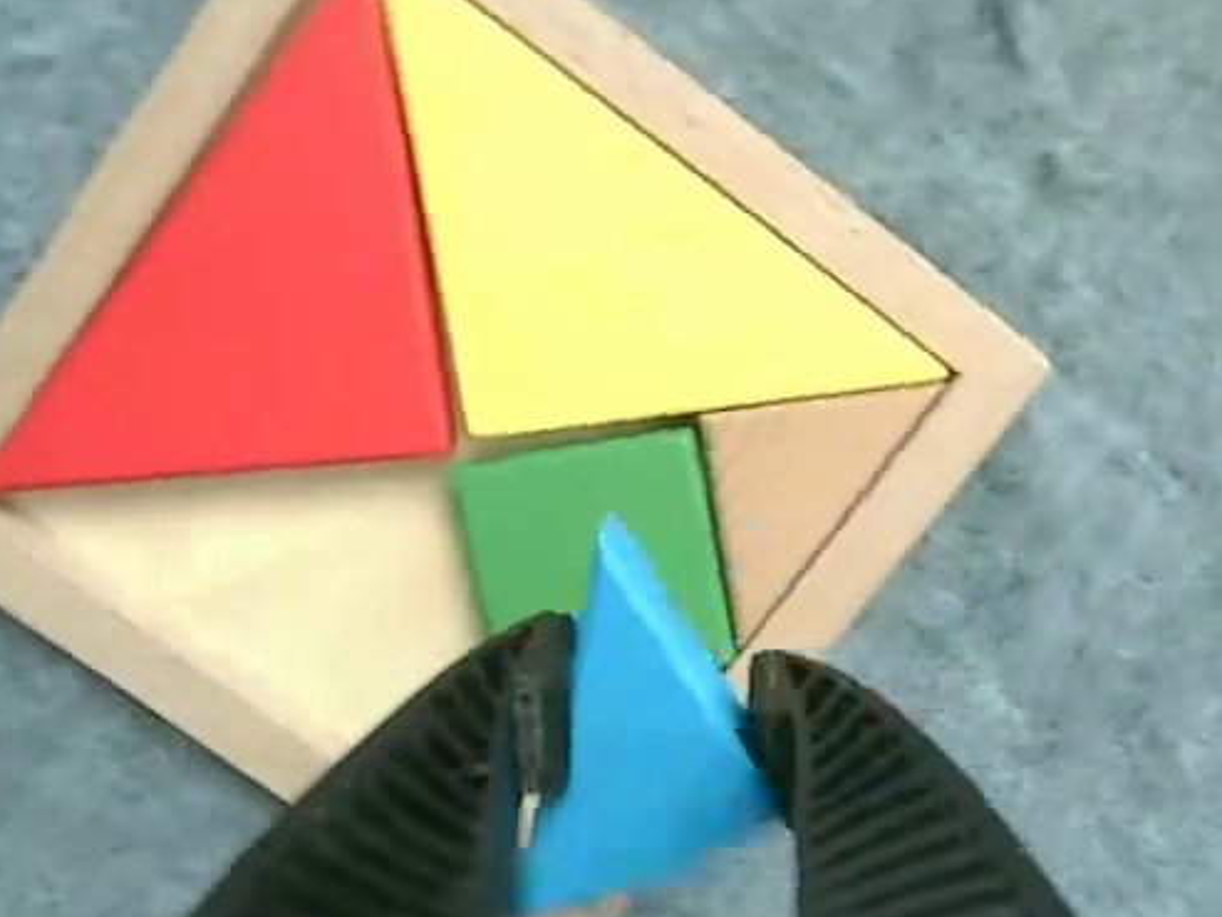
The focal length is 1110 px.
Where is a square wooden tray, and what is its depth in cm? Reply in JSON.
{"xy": [960, 333], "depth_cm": 15.7}
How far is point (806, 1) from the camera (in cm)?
15.9
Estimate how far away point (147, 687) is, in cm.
16.2
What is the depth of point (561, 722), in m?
0.117
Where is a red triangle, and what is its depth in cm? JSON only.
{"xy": [273, 303], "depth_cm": 15.4}
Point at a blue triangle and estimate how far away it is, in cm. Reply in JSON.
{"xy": [633, 752], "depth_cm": 12.0}
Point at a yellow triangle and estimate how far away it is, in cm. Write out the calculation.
Pixel: (591, 256)
Edge pixels: (461, 423), (669, 151)
Size in the image = √((669 − 461)² + (423 − 151)²) = 342 px
Actual size ≈ 4.7 cm
Distance = focal length × actual size ÷ size in the image = 1110 × 4.7 ÷ 342 = 15.3 cm
